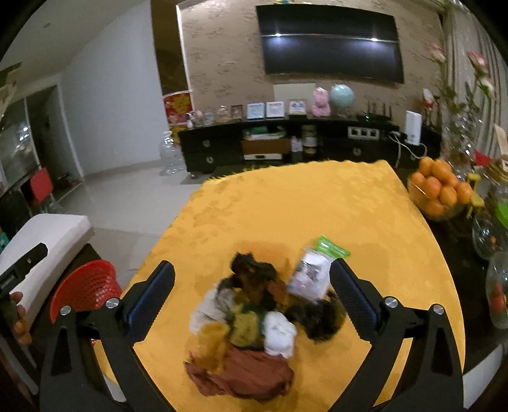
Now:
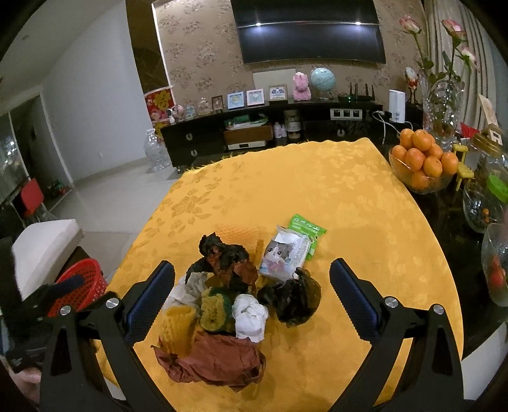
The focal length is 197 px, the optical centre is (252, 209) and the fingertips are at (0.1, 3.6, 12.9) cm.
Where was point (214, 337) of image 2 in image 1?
[244, 353]
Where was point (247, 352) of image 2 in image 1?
[279, 368]
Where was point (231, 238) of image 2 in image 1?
[259, 255]
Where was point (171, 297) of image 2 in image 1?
[201, 312]
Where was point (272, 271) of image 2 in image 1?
[301, 291]
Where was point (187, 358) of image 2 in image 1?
[220, 373]
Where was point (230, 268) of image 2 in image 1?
[261, 286]
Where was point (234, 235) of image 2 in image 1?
[261, 252]
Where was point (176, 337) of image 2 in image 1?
[209, 352]
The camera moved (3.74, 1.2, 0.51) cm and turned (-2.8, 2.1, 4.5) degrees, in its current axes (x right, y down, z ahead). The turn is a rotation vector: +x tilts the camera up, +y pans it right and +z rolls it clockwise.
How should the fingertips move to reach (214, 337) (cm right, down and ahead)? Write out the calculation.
Match in image 1: (244, 353)
Lens distortion: too large to triangulate
Depth by eye ≈ 17.0 cm
Right of the camera ≈ -3.9 cm
Down from the camera ≈ 13.4 cm
From the fingertips = (right, down, depth) − fingertips = (-3.9, 13.4, 17.0) − (0.1, 3.6, 12.9) = (-4.0, 9.8, 4.1) cm
Would closing now pinch that exact spot? no
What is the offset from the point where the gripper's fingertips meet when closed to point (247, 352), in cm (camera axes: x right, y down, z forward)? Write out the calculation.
Match in image 1: (279, 368)
Lens distortion: too large to triangulate
Depth by eye ≈ 14.7 cm
Right of the camera ≈ -0.5 cm
Down from the camera ≈ 13.3 cm
From the fingertips = (right, down, depth) − fingertips = (-0.5, 13.3, 14.7) − (0.1, 3.6, 12.9) = (-0.6, 9.7, 1.8) cm
Would closing now pinch that exact spot? no
